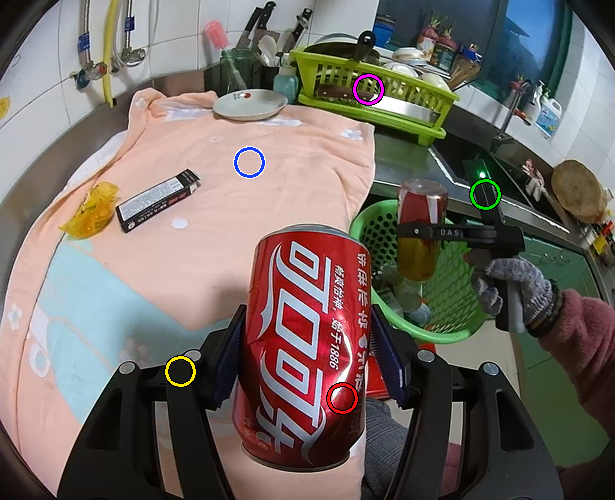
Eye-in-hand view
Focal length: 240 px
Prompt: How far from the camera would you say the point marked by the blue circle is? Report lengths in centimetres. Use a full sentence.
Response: The range from the camera to the point marked by the blue circle is 36.2 cm.

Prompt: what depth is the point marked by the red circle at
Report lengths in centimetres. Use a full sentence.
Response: The point marked by the red circle appears at a camera distance of 7.9 cm.

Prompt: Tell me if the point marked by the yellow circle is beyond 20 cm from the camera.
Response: No

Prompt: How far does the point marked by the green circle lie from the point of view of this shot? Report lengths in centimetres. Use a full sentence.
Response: The image puts the point marked by the green circle at a depth of 21.0 cm.

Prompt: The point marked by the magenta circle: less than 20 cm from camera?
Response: No

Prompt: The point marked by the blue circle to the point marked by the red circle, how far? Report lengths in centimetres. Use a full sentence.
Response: The straight-line distance between the point marked by the blue circle and the point marked by the red circle is 36.4 cm.

